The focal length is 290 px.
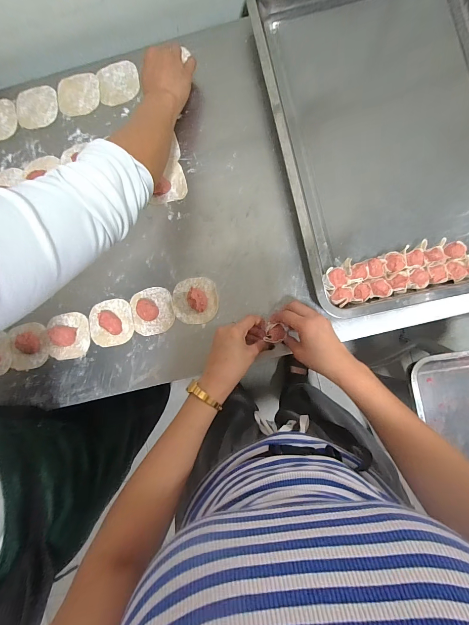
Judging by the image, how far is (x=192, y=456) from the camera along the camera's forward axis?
35.3cm

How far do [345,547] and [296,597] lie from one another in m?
0.041

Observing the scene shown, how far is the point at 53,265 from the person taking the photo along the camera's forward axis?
0.255m

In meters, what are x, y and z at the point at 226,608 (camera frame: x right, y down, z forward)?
(-0.004, 0.156, 0.155)

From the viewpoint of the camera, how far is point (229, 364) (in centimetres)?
39.8

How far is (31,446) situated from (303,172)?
0.594 metres

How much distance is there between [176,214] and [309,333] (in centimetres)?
30.8

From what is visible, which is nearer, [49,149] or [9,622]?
[9,622]

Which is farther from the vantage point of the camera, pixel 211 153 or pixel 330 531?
pixel 211 153

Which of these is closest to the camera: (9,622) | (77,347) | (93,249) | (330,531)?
(330,531)

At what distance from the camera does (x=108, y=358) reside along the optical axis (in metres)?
0.496

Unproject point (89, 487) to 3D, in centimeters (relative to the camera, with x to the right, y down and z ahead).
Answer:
(-22.9, 27.7, 45.9)

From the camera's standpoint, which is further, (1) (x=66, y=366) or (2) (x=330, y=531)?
(1) (x=66, y=366)

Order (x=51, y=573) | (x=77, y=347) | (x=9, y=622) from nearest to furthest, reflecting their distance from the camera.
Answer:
(x=9, y=622) → (x=51, y=573) → (x=77, y=347)

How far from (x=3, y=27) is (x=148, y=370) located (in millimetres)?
644

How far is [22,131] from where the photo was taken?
527 millimetres

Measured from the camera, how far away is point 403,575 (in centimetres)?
16.0

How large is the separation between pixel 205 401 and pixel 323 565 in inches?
9.07

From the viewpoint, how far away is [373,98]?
0.666m

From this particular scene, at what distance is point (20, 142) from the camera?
52.7cm

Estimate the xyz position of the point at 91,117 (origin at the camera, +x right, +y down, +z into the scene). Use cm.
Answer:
(-26.2, -35.7, 52.6)

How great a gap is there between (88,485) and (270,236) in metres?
0.497

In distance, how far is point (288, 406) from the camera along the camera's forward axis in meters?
0.853
